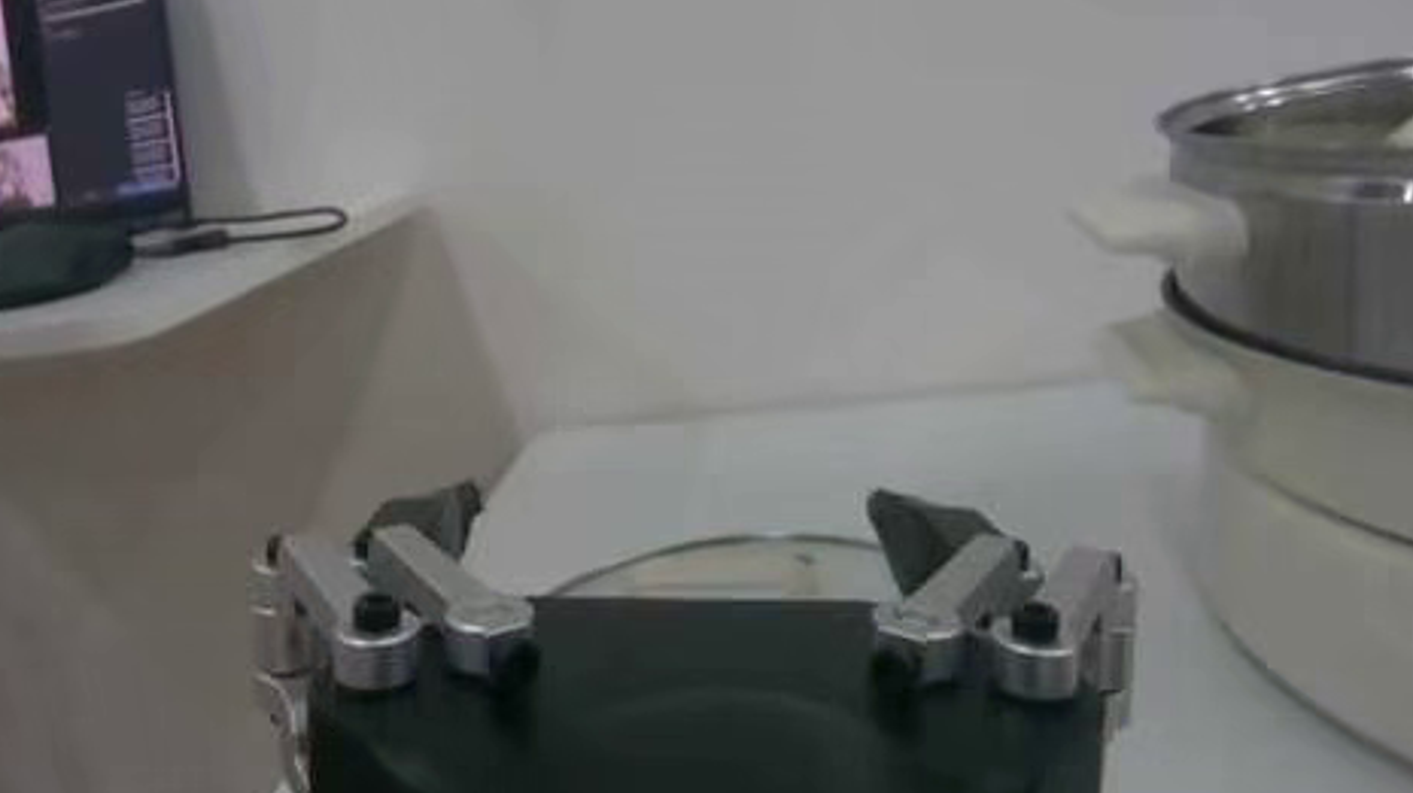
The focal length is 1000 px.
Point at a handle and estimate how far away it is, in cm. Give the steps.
Position in the image: (1165, 223)
Edges: (1085, 203), (1248, 239)
Span in the image = sqrt((1248 - 1085)^2 + (239 - 203)^2) = 167 px
True span: about 6.3 cm
Depth = focal length * true span / span in the image = 1000 * 6.3 / 167 = 37.7 cm
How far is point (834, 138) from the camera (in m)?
0.720
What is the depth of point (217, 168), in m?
0.833
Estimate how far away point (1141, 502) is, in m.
0.545
